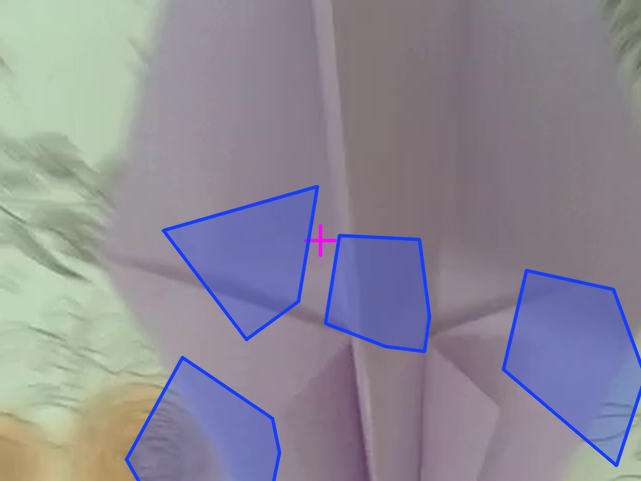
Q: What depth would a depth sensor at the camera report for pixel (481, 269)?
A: Approximately 17.8 cm.
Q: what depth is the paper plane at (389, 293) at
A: Close to 18.0 cm.
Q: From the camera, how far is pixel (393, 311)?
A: 18.0 cm or so.
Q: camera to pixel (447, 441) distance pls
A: 17.5 cm or so.
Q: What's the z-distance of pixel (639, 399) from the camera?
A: The depth is 17.7 cm.
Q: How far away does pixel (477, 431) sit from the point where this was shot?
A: Close to 17.4 cm.
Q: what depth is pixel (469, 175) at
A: Roughly 18.3 cm.
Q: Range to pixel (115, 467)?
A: About 19.8 cm.
